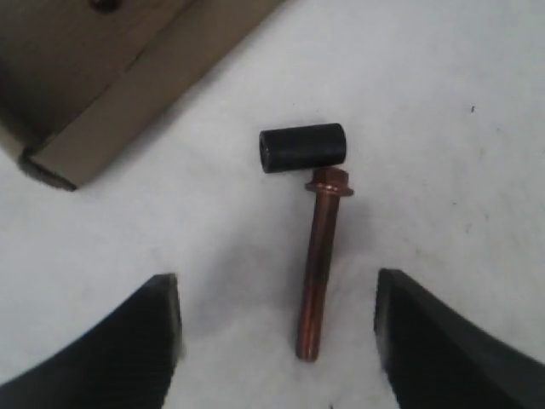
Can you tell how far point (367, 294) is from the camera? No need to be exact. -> 0.18 metres or so.
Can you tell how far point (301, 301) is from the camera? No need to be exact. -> 0.17 metres or so.
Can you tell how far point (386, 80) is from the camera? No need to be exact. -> 0.19 metres or so.
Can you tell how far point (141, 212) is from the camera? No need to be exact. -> 0.17 metres or so.
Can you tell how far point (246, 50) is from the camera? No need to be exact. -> 0.19 metres or so.
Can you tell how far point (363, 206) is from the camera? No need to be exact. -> 0.18 metres or so.
